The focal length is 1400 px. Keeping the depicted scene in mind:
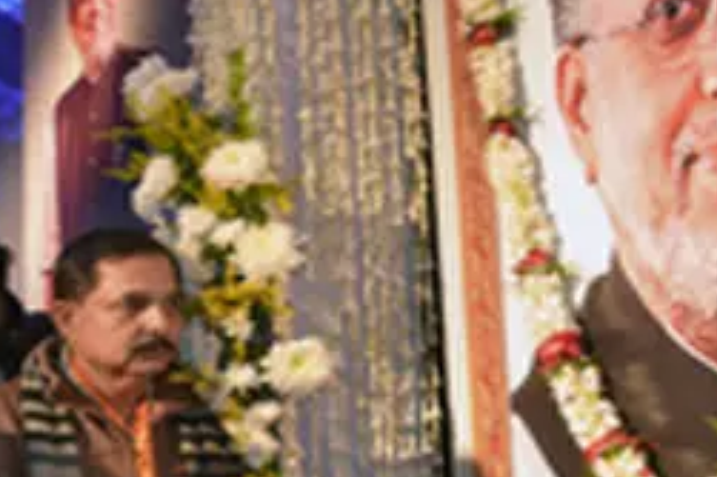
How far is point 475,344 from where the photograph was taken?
165 inches

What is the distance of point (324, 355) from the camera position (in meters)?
3.92

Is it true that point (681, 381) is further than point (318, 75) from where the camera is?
No

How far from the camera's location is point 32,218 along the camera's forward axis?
13.7 feet

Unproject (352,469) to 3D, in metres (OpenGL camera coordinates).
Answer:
(-0.02, -0.69, -4.12)

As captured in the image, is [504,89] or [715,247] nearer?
[715,247]

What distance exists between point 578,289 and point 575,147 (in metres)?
0.39

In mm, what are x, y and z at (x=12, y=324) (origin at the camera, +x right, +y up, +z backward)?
(-1016, -252, -4053)

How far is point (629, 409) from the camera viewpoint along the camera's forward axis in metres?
3.59

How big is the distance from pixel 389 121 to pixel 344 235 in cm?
41

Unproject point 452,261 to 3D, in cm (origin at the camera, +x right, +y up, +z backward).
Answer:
(29, -7, -431)

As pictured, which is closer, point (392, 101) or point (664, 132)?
point (664, 132)

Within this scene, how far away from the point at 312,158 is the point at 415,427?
87cm

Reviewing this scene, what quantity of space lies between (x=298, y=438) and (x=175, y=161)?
88 centimetres

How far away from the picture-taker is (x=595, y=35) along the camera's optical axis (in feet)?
12.1

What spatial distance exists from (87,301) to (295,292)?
2.10ft

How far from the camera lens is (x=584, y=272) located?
149 inches

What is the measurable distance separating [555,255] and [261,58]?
1.06m

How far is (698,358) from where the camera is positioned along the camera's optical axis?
3362 mm

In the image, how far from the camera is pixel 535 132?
3.97 m

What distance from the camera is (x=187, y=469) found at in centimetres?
383
